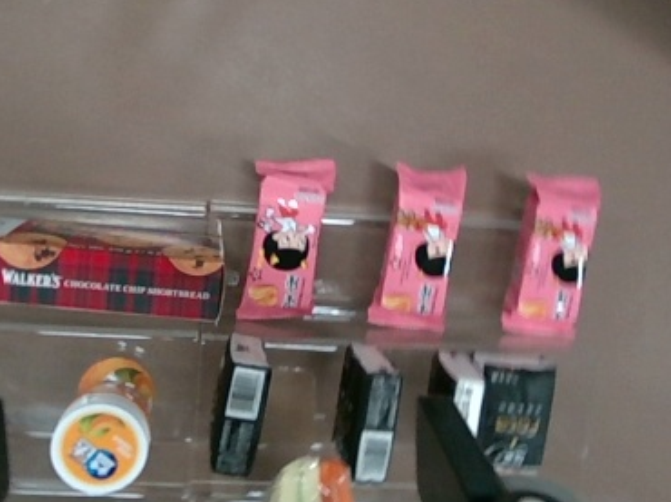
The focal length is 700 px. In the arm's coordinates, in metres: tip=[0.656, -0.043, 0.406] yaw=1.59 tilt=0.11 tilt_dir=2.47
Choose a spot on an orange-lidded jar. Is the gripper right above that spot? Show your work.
Orange-lidded jar: at (100, 435)
Going straight down, the gripper lands at: (218, 208)
Error right in the picture ≈ -0.068 m
Error up in the picture ≈ -0.110 m
Picture right, in the arm's axes = (cos(yaw), sin(yaw)) = (cos(1.59), sin(1.59)) = (-0.019, 1.000)
Picture up, in the arm's axes = (-sin(yaw), cos(yaw)) = (-1.000, -0.019)
Move = error right × picture right + error up × picture up = -0.068 × (-0.019, 1.000) + (-0.110) × (-1.000, -0.019) = (0.111, -0.066) m
Goal = tip + move = (0.656, -0.043) + (0.111, -0.066) = (0.767, -0.109) m
Length of the move = √(0.111² + (-0.066)²) = 0.129 m
Lined up (within 0.02 m)? 0.129 ≥ 0.02, so no
